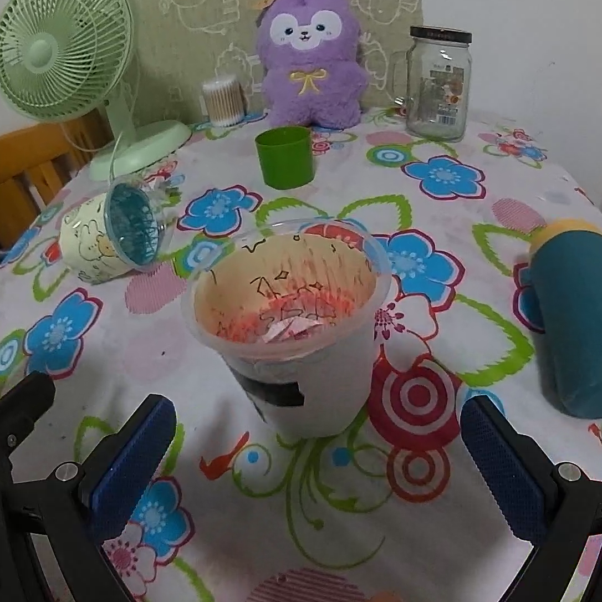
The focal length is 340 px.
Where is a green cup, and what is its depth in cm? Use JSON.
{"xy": [285, 147], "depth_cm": 27.2}
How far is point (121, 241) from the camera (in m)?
0.22
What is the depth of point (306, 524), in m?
0.12
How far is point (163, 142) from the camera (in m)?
0.41
